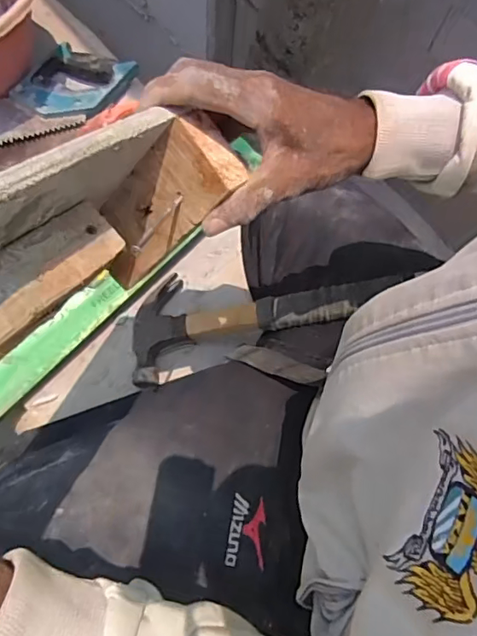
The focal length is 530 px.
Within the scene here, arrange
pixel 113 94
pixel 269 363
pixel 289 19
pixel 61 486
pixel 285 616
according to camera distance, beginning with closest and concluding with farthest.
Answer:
pixel 285 616 → pixel 61 486 → pixel 269 363 → pixel 289 19 → pixel 113 94

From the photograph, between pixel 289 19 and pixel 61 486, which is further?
pixel 289 19

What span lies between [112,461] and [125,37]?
0.845 m

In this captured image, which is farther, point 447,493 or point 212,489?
point 212,489

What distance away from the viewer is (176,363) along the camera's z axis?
62.9cm

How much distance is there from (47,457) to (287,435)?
0.240 meters

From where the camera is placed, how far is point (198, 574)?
467 millimetres

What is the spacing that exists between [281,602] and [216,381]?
0.686ft

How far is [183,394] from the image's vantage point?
55.4 centimetres

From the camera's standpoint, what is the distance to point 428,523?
0.227 metres

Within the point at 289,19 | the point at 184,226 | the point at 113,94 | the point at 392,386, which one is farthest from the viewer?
the point at 113,94

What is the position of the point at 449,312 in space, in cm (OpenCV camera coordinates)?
(9.3, -0.2, 23.9)

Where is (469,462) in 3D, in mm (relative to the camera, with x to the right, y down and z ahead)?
(87, 55, 208)

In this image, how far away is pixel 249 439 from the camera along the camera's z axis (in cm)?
52.1

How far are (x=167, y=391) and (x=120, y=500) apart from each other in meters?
0.121

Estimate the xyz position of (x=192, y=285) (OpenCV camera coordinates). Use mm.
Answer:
(-60, -41, 665)

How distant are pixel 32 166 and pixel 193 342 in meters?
0.421

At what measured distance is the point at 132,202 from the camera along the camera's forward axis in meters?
0.363

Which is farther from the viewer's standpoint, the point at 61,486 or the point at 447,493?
the point at 61,486

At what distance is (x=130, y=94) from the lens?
0.756 metres

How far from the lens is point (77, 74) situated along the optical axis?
0.717m

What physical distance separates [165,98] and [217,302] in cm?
37.7

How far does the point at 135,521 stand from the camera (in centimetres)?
48.1
